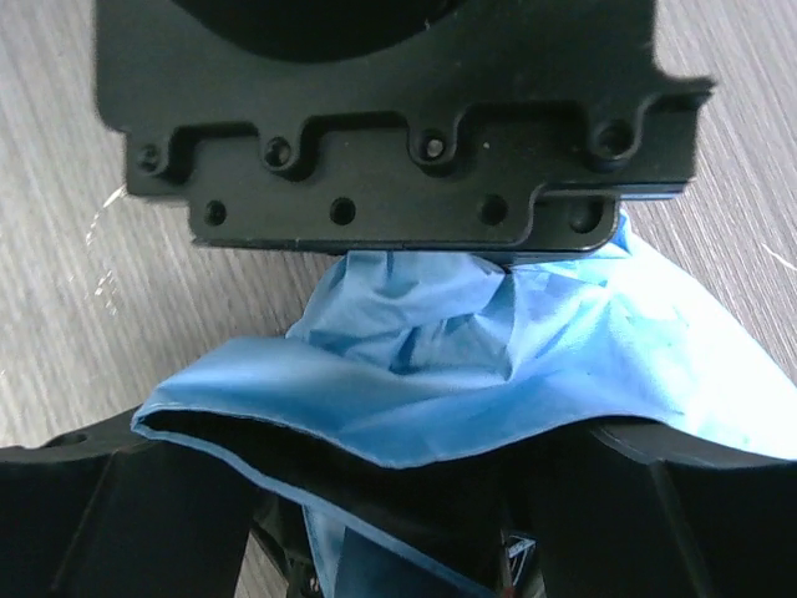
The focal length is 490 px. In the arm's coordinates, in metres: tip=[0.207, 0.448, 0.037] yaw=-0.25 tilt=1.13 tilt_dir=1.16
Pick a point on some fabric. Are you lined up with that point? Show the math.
Fabric: pixel (498, 361)
Where the gripper would land if lowered straight down: (391, 357)
Offset right in the picture: about 0.009 m
Offset up in the picture: about -0.006 m
Picture right, in the arm's axes = (cos(yaw), sin(yaw)) = (cos(-0.25), sin(-0.25)) = (0.969, -0.247)
Picture up, in the arm's axes = (-sin(yaw), cos(yaw)) = (0.247, 0.969)
Move = offset right * picture right + offset up * picture up = 0.009 * (0.969, -0.247) + (-0.006) * (0.247, 0.969) = (0.007, -0.008) m
Target = tip + move = (0.207, 0.448) + (0.007, -0.008) = (0.214, 0.440) m
Length of the move = sqrt(0.007^2 + (-0.008)^2) = 0.011 m
Lined up (within 0.02 m)? 0.011 < 0.02, so yes
